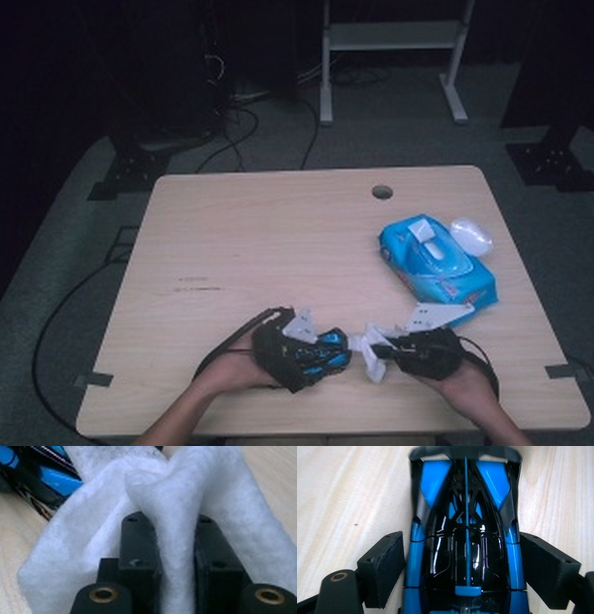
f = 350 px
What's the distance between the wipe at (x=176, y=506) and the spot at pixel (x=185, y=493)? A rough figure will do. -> 4 mm
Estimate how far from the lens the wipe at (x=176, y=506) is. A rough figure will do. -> 84 mm
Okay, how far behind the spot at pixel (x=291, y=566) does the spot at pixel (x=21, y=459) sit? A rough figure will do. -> 69 mm
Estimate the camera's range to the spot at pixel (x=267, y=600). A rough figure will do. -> 67 mm
